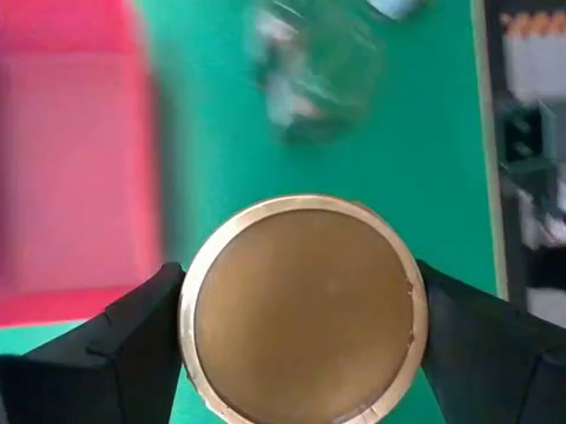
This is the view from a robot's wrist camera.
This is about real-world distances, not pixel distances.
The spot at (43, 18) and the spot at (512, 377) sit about 27.6 cm from each other.
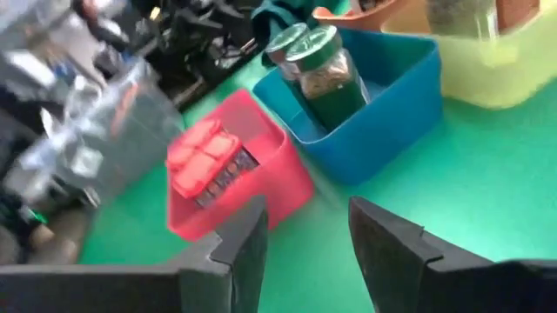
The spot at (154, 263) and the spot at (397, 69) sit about 32.9 cm from each other.
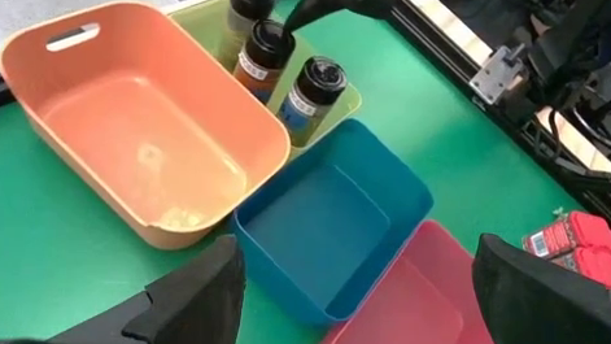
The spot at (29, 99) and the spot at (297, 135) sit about 23.5 cm from each other.
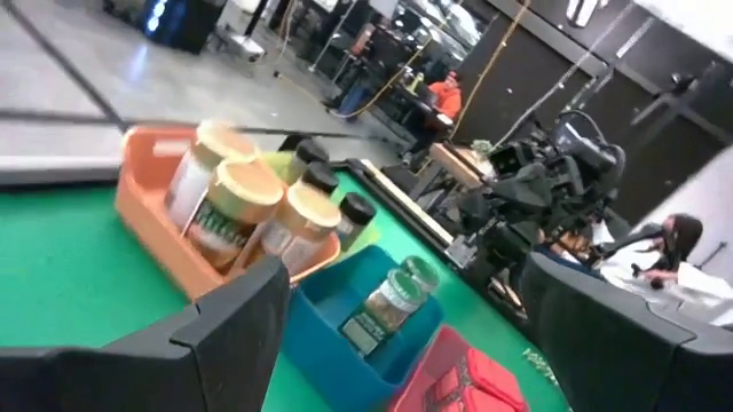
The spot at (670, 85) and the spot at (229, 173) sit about 418.4 cm from each other.
